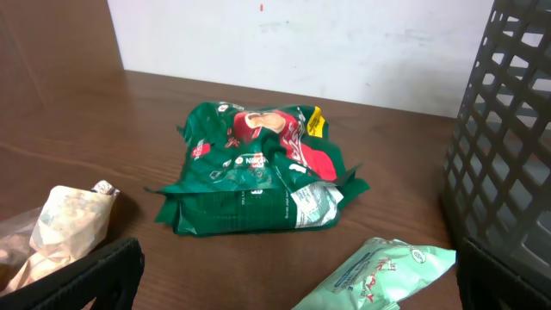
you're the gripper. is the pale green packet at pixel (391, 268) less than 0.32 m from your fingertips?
Yes.

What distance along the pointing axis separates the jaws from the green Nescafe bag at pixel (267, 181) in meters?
0.166

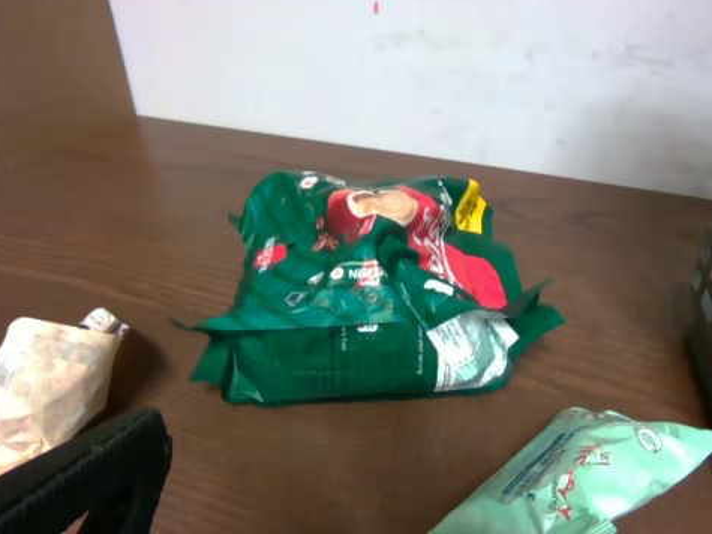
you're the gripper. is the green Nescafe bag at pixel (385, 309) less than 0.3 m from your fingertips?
Yes.

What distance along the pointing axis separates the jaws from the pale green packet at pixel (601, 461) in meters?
0.084

